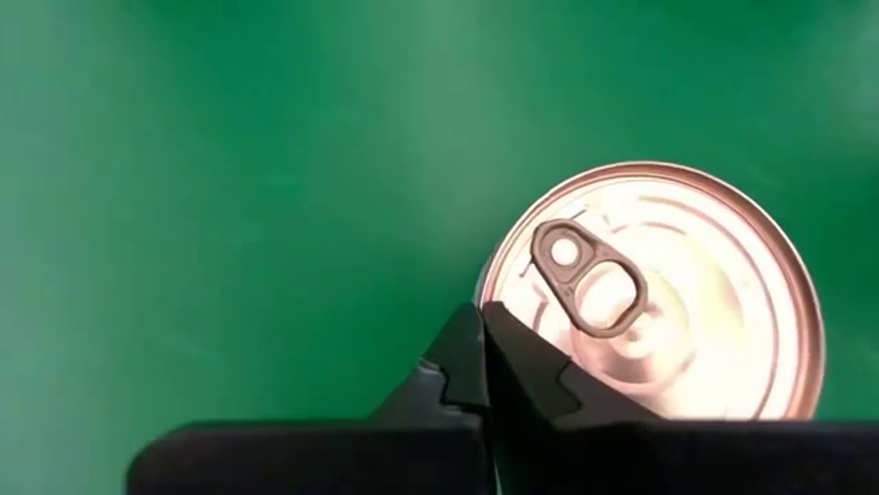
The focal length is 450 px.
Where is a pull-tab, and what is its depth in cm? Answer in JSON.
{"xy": [569, 249], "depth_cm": 12.6}
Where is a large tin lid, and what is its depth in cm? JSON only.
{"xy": [716, 356], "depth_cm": 12.7}
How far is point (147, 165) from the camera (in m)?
0.147
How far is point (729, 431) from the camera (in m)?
0.034
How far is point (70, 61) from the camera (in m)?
0.150
